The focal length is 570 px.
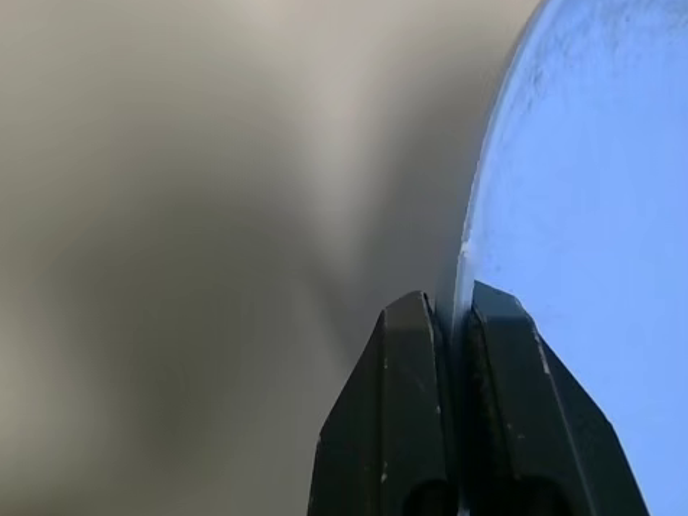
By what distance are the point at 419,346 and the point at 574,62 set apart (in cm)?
8.6

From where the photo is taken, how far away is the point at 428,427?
0.06 metres

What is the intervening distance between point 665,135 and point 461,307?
9.9 centimetres

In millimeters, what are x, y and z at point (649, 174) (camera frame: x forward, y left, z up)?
(141, -78, 22)

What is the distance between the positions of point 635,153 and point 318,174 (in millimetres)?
80

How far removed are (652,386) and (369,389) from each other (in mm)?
99

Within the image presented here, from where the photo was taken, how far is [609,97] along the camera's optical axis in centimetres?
13.4

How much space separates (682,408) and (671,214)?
51mm

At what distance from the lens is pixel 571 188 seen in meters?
0.13

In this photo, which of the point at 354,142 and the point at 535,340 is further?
the point at 354,142

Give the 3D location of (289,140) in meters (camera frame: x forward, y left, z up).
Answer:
(0.144, 0.013, 0.029)

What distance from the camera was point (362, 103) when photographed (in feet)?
0.53

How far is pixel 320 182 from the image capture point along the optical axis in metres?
0.15

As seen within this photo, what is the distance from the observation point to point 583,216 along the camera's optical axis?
12.9 cm

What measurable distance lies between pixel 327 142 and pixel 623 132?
7.4 centimetres

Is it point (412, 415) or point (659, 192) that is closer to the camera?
point (412, 415)

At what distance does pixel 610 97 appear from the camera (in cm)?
13.4

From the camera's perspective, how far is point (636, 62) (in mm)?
138

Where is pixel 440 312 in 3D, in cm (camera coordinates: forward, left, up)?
(9.2, -1.6, -0.9)

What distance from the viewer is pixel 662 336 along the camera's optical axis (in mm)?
138

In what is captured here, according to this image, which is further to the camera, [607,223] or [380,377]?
[607,223]
